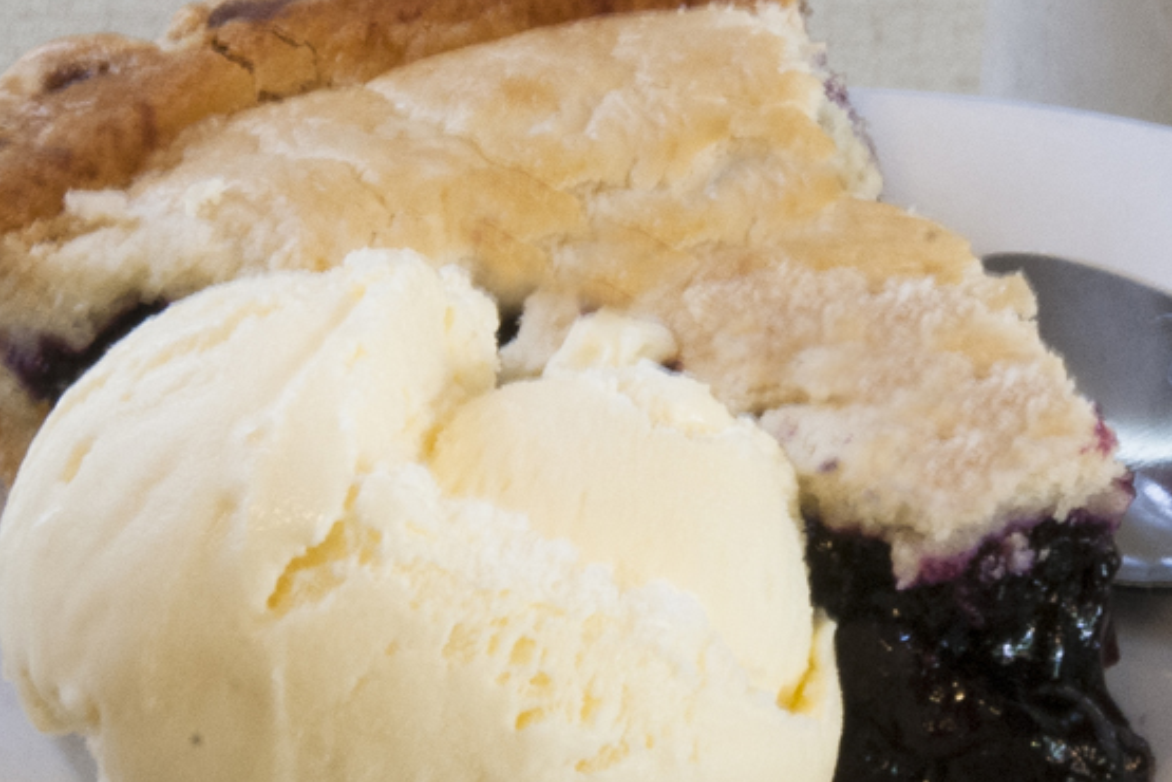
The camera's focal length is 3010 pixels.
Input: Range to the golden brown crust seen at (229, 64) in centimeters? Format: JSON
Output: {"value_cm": 30.1}
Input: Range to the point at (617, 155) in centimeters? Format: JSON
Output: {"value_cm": 29.6}
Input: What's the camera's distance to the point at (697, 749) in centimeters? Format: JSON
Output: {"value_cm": 23.8}
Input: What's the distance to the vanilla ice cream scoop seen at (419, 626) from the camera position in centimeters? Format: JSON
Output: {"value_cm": 23.4}
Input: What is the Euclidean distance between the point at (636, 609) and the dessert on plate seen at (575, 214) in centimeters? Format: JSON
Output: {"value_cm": 6.3}
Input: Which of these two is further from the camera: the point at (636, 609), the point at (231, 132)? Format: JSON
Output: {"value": "point at (231, 132)"}
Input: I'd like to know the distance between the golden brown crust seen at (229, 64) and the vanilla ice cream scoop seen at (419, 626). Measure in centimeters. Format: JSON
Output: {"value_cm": 8.9}
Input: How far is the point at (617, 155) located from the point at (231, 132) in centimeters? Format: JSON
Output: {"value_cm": 3.8}
